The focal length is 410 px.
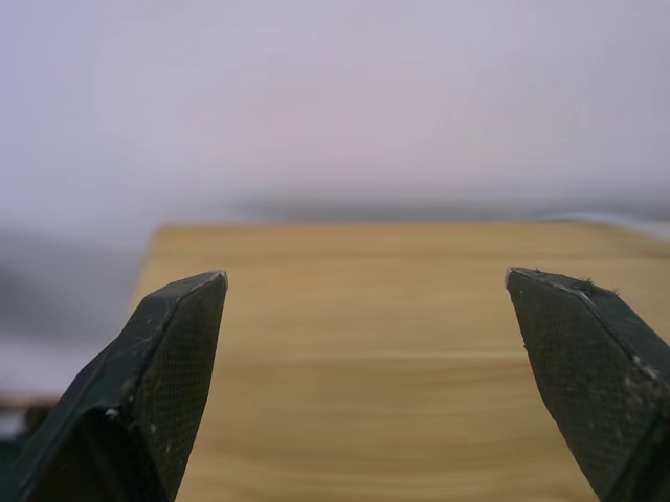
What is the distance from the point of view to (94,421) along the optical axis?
55mm

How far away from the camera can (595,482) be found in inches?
2.71

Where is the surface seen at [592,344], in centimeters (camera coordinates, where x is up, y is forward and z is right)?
(-1.6, 6.9, 4.3)

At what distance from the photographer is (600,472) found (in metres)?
0.067

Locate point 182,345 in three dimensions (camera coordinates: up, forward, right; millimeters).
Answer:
(-17, 72, -27)

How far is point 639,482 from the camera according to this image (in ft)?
0.202

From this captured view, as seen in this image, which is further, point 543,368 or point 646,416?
point 543,368

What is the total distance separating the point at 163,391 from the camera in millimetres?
65

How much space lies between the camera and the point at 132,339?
6.6cm

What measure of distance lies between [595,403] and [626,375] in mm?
10

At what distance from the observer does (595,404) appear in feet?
0.228

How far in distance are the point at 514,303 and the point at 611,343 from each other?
0.036 metres

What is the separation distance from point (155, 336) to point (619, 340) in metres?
0.073

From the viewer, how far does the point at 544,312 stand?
84 millimetres

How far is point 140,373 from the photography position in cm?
6.0

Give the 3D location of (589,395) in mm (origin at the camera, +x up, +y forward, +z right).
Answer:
(-25, 70, 44)
